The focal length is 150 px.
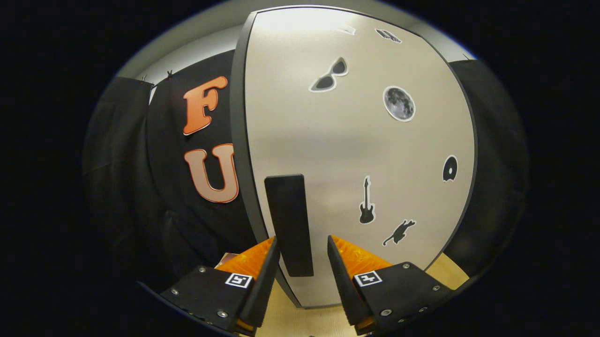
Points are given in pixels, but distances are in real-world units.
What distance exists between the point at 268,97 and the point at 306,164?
0.09 m

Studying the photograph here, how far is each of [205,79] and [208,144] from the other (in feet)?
1.43

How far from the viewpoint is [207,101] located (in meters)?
0.56

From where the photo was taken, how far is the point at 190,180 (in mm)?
640

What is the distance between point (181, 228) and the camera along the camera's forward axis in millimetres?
649

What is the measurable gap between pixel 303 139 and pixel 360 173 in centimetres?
7.0

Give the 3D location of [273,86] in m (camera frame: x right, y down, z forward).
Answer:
(-0.030, -0.100, 0.126)

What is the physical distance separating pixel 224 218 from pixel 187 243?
0.41m

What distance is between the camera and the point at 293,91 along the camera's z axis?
12.8 centimetres

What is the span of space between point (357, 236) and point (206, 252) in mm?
910

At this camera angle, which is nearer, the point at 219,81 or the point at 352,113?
the point at 352,113

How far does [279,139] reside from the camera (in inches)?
5.51

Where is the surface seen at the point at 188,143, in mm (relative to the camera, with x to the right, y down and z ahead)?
(-585, -178, 600)

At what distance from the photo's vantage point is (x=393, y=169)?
0.15m

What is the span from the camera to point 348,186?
0.504ft

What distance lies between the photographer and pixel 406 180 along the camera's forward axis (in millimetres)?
156

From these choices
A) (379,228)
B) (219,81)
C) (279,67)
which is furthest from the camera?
(219,81)

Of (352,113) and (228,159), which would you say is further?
(228,159)

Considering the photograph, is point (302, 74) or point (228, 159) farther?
point (228, 159)

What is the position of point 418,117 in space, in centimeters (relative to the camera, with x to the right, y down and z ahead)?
(13.6, -7.9, 13.3)

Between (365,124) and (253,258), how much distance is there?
0.17 meters

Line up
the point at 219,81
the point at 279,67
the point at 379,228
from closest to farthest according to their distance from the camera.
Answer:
the point at 279,67 < the point at 379,228 < the point at 219,81

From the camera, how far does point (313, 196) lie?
0.509 ft
